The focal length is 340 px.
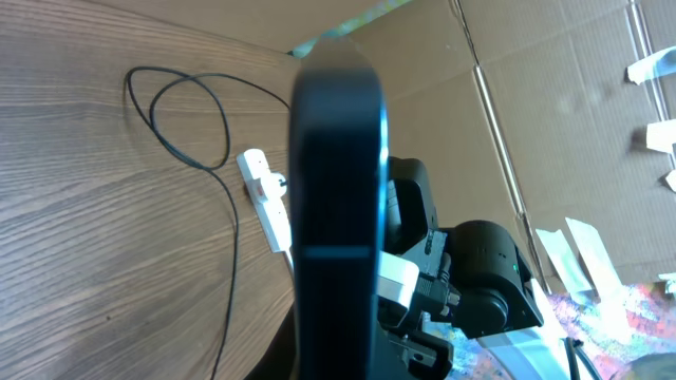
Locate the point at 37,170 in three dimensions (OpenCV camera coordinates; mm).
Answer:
(-334, -22, 377)

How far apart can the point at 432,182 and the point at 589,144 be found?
0.36m

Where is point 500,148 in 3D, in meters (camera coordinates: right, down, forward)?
(0.397, -0.104, 0.844)

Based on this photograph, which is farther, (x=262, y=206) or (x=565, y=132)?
(x=565, y=132)

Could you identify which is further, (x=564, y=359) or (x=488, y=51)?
(x=488, y=51)

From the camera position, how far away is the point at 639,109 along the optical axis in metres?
0.72

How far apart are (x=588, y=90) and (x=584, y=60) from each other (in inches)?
2.53

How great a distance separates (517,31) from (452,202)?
432mm

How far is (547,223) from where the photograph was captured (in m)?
0.84

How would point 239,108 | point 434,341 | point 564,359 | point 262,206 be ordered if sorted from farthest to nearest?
point 239,108, point 262,206, point 564,359, point 434,341

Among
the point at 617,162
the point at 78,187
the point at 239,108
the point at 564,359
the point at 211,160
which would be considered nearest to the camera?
the point at 564,359

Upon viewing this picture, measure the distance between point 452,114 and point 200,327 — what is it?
73.1 centimetres

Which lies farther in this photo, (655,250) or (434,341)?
(655,250)

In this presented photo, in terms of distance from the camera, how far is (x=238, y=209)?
24.57 inches

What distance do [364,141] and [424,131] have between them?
90.0cm

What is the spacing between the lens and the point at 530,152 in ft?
2.69

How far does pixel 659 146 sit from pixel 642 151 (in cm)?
2.8

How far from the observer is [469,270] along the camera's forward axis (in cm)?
24.6

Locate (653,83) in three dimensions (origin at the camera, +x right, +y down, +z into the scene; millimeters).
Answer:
(651, -221, 704)

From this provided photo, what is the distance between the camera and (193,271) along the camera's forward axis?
512 mm

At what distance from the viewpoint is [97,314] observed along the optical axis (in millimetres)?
389

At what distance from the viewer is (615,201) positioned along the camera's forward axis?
0.77m

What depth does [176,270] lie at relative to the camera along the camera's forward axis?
48.9 cm
